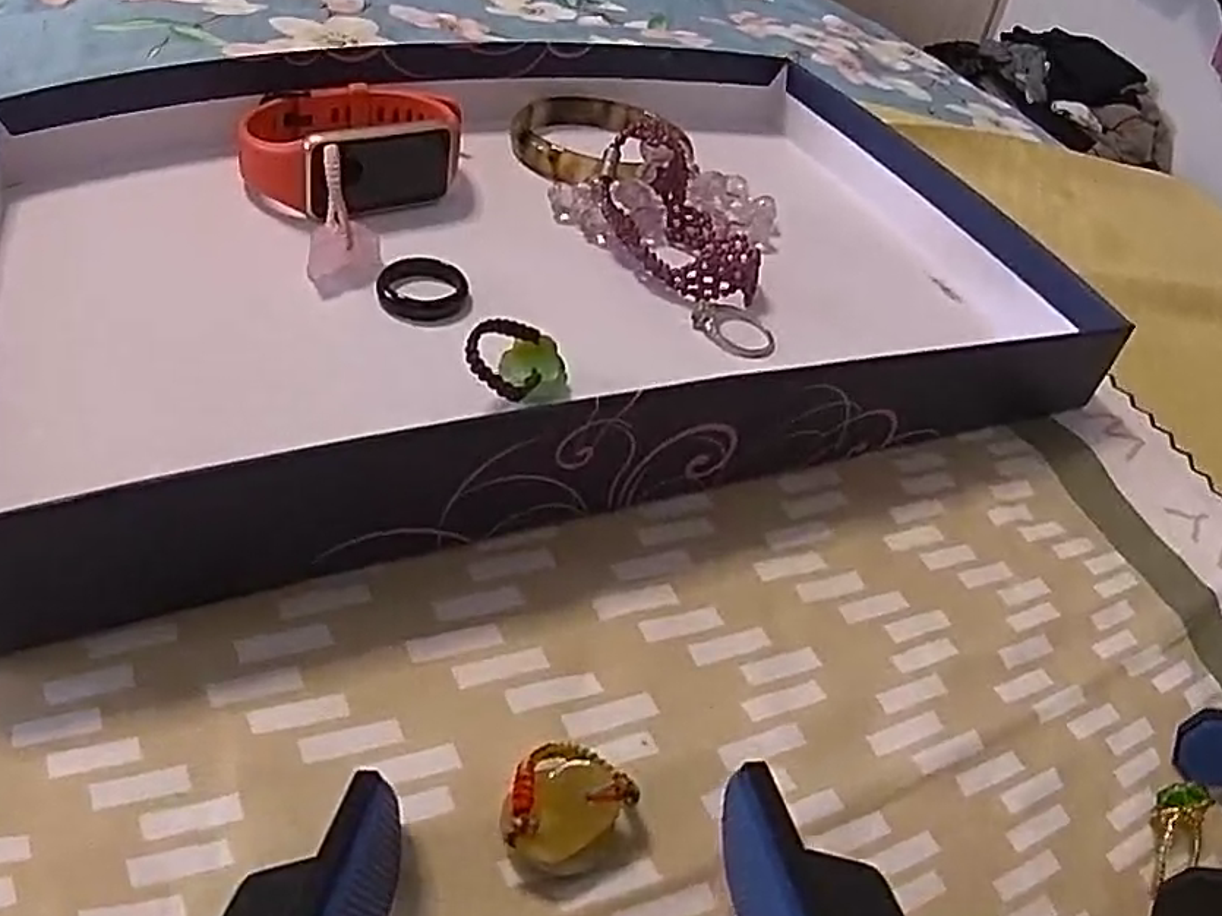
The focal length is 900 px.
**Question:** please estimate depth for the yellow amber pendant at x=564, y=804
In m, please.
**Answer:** From the lens, the yellow amber pendant at x=564, y=804 is about 0.125 meters away.

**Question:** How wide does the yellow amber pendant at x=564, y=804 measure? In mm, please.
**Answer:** The breadth of the yellow amber pendant at x=564, y=804 is about 16 millimeters.

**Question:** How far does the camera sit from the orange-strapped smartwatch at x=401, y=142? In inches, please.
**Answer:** The distance between the lens and the orange-strapped smartwatch at x=401, y=142 is 8.8 inches.

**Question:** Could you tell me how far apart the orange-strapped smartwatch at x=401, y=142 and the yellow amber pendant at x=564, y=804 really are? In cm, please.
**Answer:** The 3D distance between the orange-strapped smartwatch at x=401, y=142 and the yellow amber pendant at x=564, y=804 comes to 18.2 centimeters.

